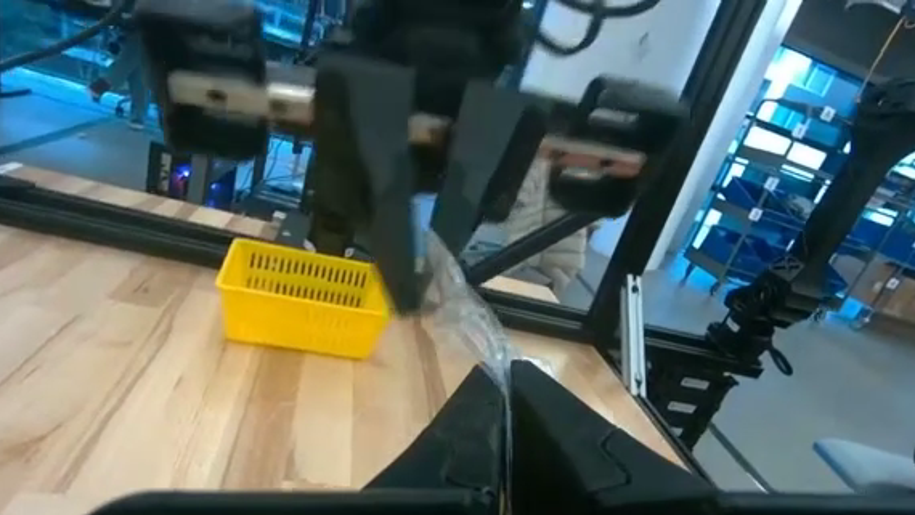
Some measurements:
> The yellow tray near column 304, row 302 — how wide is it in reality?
14 cm
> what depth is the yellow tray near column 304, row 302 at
44 cm
